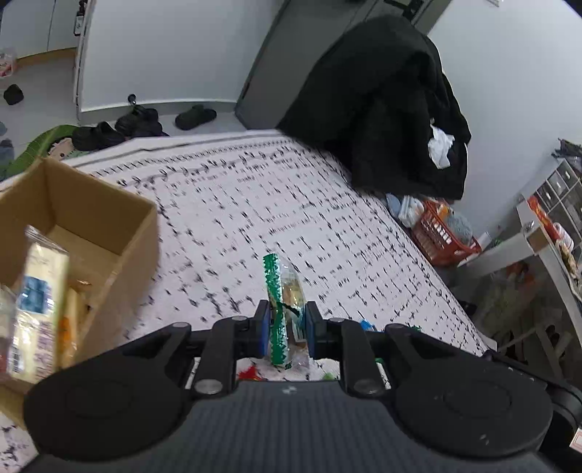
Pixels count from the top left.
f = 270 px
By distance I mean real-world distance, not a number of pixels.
Can you measure point x=111, y=263 to point x=329, y=115? Round it.
Answer:
44 centimetres
More than 30 centimetres between the camera and point x=322, y=178? Reply YES or NO.
Answer:
YES
quick q: point x=362, y=173 under 30 centimetres from the cam? Reply YES or NO.
Answer:
NO
How far into the scene is point x=329, y=115, counting from the camera? Round it.
Answer:
47 centimetres
What depth would a depth sensor at the camera report for point x=249, y=36? Round it.
Answer:
110 centimetres
